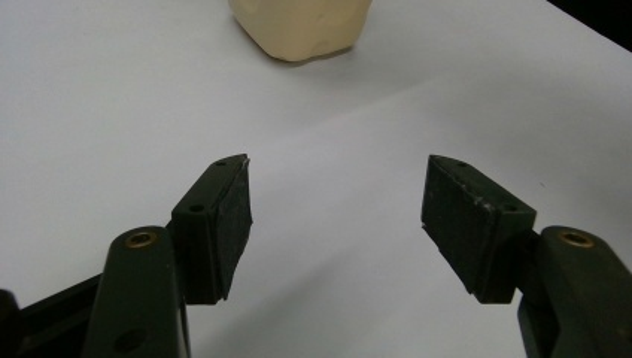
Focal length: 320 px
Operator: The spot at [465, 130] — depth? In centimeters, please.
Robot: Its depth is about 22.9 cm.
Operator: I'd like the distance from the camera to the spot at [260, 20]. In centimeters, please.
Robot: It's 20.8 cm away.
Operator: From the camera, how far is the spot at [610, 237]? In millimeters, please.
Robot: Close to 200 mm.
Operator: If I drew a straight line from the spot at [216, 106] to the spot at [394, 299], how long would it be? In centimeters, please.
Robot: It comes to 14.4 cm.
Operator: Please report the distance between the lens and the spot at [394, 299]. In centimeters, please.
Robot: It's roughly 14.9 cm from the lens.
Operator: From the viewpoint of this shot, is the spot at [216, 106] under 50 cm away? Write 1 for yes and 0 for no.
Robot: 1
